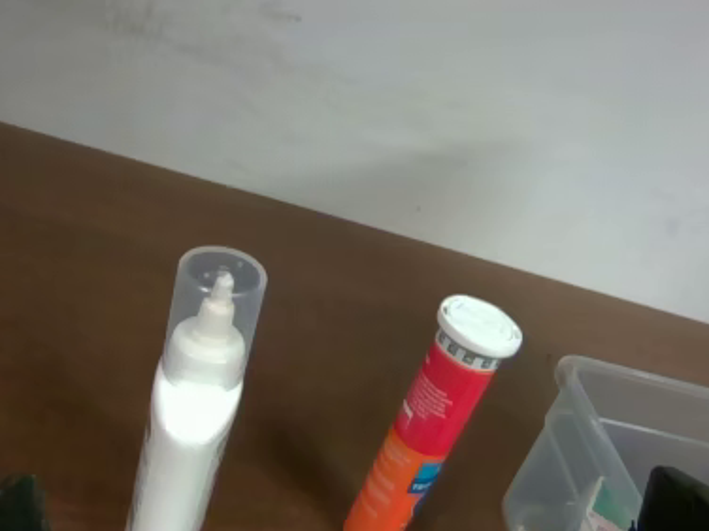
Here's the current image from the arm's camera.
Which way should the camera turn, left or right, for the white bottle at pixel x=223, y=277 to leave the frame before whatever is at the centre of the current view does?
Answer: Right.
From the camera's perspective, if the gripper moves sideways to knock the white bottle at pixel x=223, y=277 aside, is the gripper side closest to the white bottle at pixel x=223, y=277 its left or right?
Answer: Left.
